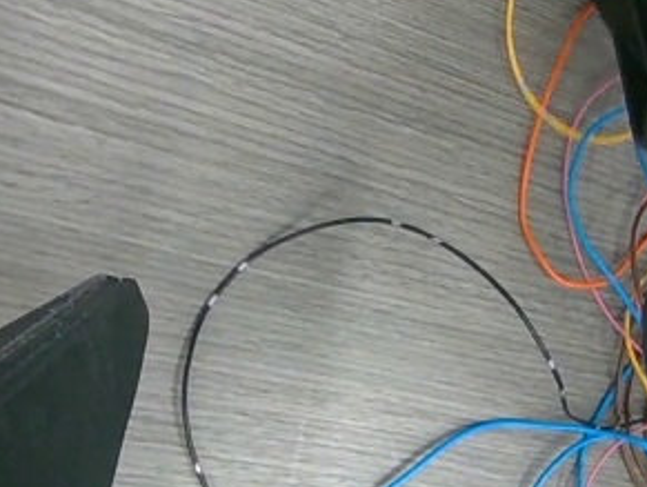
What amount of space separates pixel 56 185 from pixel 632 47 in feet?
0.571

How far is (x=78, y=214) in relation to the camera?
23.9cm

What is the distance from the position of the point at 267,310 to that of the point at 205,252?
0.98 inches

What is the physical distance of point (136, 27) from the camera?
0.797ft

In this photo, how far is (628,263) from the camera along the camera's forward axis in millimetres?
301

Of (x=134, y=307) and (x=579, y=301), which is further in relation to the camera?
(x=579, y=301)

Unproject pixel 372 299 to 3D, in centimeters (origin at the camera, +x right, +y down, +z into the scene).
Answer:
(1.5, 1.7, 26.9)

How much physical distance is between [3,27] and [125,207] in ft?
0.183

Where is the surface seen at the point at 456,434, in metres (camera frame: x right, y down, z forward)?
(0.043, 0.061, 0.279)

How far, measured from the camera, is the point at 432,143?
275 mm

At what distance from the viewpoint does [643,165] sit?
0.301 meters

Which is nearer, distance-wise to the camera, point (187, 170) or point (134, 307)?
point (134, 307)

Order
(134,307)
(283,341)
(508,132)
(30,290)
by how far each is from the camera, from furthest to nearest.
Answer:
(508,132) → (283,341) → (30,290) → (134,307)

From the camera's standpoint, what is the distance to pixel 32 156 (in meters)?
0.235

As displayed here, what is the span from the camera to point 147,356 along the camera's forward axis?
0.809ft

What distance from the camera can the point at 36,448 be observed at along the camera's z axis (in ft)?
0.370

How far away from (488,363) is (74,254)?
0.132 meters
